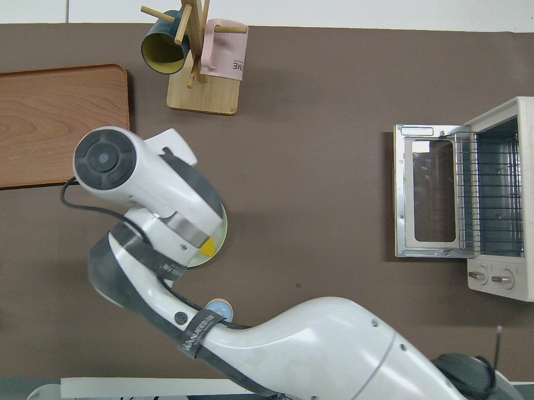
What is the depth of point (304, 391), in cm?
35.8
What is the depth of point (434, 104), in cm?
87.6
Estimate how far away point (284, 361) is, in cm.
36.1
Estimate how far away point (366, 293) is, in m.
0.837
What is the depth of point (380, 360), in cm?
34.1
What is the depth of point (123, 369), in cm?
81.7
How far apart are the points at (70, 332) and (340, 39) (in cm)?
89.2
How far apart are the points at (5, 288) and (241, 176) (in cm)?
57.1
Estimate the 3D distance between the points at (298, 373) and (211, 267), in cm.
49.7
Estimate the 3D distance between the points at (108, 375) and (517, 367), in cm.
87.7
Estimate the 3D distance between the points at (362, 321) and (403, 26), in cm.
78.9
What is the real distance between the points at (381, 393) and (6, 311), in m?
0.788
